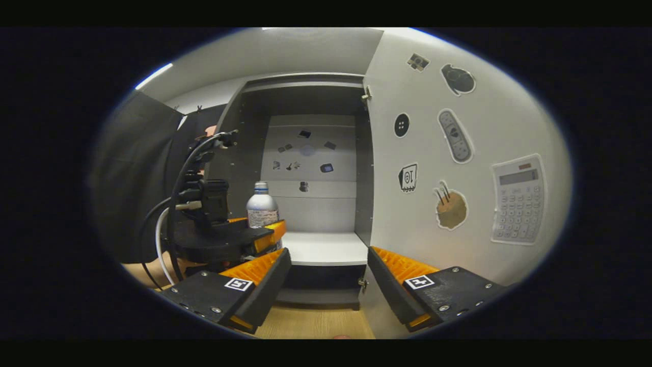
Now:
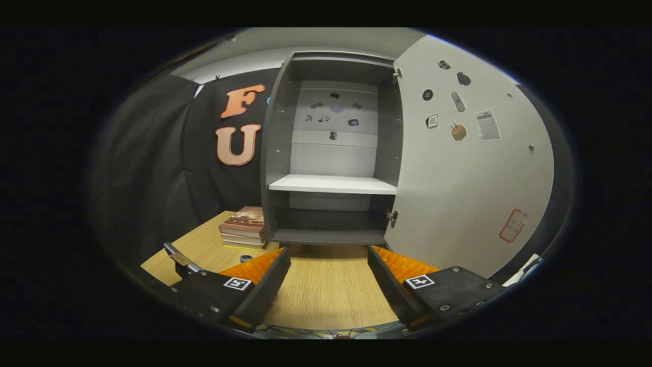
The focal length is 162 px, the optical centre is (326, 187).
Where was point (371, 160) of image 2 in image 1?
[350, 212]
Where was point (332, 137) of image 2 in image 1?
[302, 189]
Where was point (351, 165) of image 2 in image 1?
[327, 221]
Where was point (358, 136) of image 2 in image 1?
[333, 185]
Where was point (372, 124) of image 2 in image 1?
[349, 168]
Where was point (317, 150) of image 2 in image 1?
[287, 204]
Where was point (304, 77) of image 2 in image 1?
[270, 112]
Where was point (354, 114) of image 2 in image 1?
[327, 157]
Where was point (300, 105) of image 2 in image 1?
[267, 149]
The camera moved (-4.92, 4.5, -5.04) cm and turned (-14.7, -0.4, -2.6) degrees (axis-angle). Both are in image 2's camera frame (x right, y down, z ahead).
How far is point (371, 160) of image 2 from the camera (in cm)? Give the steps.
Match in image 1: (350, 212)
Lens distortion: small
Without the rotation = (350, 212) rotated by (14.7, 0.4, 2.6) degrees = (351, 171)
Disparity in x = 351 - 371 = -20 px
Pixels from centre = 351 - 326 = 25 px
Depth = (focal length · move right - pixels from centre · move ahead) / disparity = (162 · (-4.92) - 25 · (-5.04)) / (-20) = (-797.04 - (-126)) / (-20) = -671.04 / (-20) = 33.6 cm
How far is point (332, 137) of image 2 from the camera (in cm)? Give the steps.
Match in image 1: (302, 189)
Lens distortion: too large to triangulate
Depth by eye ≈ 32.1 cm
